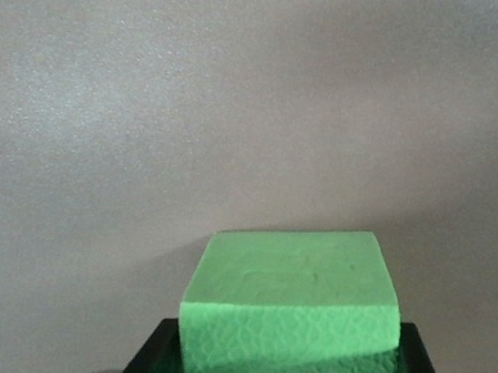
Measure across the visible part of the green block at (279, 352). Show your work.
True size ≈ 5.8 cm
Endpoints: (183, 352), (395, 352)
Apparent size = 395 - 183 = 212 px
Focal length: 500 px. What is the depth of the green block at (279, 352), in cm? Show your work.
Distance = focal length · true size / apparent size = 500 · 5.8 / 212 = 13.7 cm
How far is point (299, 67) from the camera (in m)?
0.177
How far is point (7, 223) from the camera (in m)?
0.191
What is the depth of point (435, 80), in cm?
17.8
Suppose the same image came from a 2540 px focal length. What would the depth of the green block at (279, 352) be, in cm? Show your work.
Distance = focal length · true size / apparent size = 2540 · 5.8 / 212 = 69.5 cm
